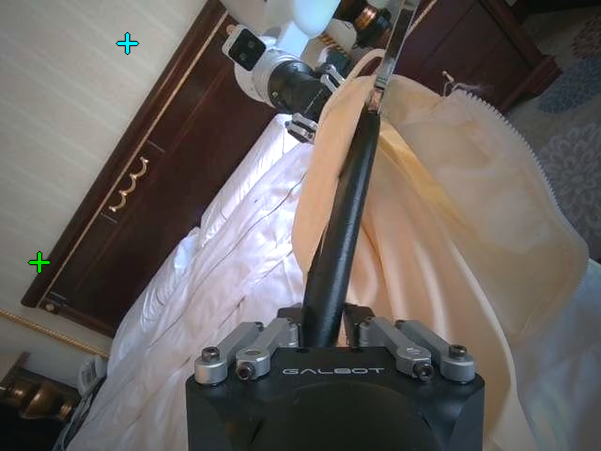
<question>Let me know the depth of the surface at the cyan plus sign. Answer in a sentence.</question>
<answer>Its depth is about 1.67m.</answer>
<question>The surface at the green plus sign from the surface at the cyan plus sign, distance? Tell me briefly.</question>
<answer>Looks like 1.31m.</answer>
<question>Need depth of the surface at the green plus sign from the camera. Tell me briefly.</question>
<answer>Close to 2.08m.</answer>
